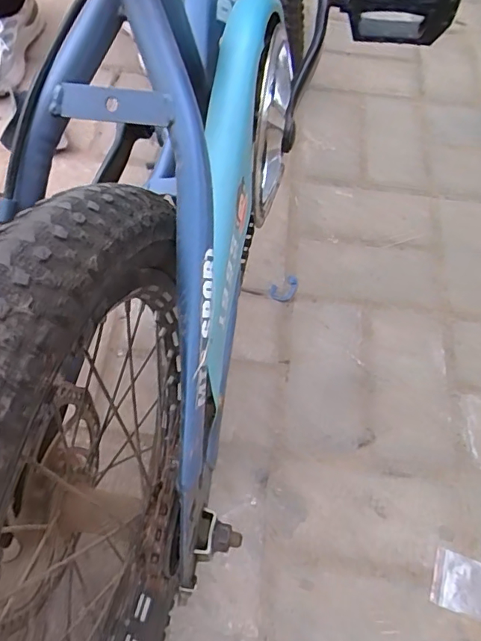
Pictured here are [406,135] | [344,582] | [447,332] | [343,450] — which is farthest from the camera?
[406,135]

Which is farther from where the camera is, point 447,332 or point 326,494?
point 447,332

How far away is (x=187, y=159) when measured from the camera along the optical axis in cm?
24.3

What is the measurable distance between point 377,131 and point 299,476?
0.54m

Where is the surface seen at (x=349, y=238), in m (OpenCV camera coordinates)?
(0.148, -0.111, 0.672)

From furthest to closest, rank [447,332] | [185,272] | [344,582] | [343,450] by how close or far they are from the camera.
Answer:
[447,332] → [343,450] → [344,582] → [185,272]

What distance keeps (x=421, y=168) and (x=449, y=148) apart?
0.07 meters

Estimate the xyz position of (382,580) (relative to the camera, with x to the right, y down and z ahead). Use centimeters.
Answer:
(13.8, 25.2, 48.1)

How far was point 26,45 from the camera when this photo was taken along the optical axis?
2.616 feet

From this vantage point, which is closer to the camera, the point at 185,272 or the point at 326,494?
the point at 185,272

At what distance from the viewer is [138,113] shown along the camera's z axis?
24.4 centimetres

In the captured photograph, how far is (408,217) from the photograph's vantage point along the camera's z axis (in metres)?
0.69

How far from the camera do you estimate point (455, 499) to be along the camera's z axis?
51.7 centimetres

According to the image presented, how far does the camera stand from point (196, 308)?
247 mm

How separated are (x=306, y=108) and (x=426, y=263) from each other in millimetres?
314

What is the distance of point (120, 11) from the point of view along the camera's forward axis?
244mm

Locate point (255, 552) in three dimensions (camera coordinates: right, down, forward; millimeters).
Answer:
(14, 228, 486)

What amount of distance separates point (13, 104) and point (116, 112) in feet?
1.95

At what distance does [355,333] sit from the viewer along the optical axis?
604 mm

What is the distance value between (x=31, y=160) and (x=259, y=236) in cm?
42.7

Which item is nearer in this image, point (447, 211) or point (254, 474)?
point (254, 474)

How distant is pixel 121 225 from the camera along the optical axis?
220 millimetres

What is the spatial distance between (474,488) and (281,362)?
9.60 inches
